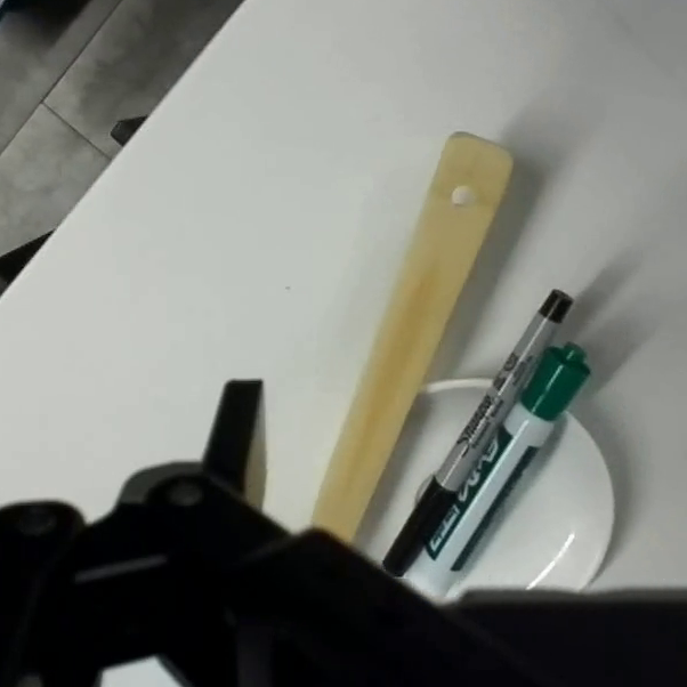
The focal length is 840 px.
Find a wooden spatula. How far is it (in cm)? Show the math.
Pixel: (411, 318)
Opposite edges: (380, 327), (437, 348)
Span in pixels = √((437 - 380)² + (348 - 327)²) = 61 px
Physical span ≈ 2.2 cm
Distance from the camera = focal length × physical span / span in pixels = 840 × 2.2 / 61 = 30.3 cm
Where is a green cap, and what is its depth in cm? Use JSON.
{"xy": [557, 385], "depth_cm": 31.6}
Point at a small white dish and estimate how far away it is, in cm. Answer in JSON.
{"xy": [588, 506], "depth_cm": 35.0}
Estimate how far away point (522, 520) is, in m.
0.353
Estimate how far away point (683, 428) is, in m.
0.349
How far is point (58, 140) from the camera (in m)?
1.183
